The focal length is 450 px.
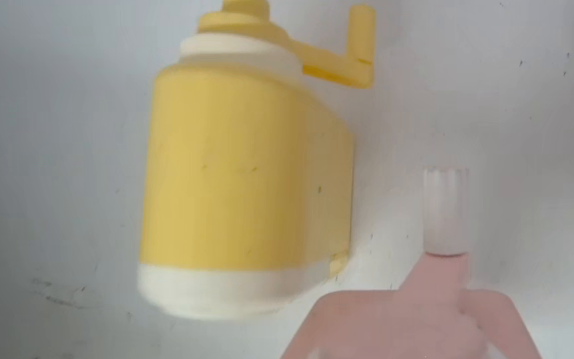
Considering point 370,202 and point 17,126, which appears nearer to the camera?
point 370,202

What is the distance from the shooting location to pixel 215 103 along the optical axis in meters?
0.127

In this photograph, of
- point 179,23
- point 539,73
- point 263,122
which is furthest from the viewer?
point 179,23

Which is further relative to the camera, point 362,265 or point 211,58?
point 362,265

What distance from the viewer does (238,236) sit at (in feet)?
0.418

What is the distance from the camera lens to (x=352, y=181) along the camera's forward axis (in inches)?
7.75

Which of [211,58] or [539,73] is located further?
[539,73]

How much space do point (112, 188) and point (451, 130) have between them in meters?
0.160

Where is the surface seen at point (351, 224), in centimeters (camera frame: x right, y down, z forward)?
(3.0, 1.9, 19.7)

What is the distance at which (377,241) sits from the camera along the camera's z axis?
194mm

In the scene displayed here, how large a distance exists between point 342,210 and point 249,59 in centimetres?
7.2

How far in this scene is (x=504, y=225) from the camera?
17.9 cm

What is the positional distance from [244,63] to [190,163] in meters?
0.030

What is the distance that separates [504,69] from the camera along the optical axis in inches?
7.17

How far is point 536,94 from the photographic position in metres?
0.178

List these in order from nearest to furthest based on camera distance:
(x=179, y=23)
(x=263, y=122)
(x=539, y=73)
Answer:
(x=263, y=122)
(x=539, y=73)
(x=179, y=23)

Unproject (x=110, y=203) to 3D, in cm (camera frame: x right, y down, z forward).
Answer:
(-8.1, 1.1, 22.9)

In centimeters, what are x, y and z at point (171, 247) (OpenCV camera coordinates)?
(-3.0, 1.7, 12.8)

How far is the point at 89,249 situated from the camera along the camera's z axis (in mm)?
231

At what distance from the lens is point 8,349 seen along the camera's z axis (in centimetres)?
24.0

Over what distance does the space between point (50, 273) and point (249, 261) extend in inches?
5.87

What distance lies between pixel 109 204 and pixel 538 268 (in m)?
0.197

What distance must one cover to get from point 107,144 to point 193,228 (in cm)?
12.3
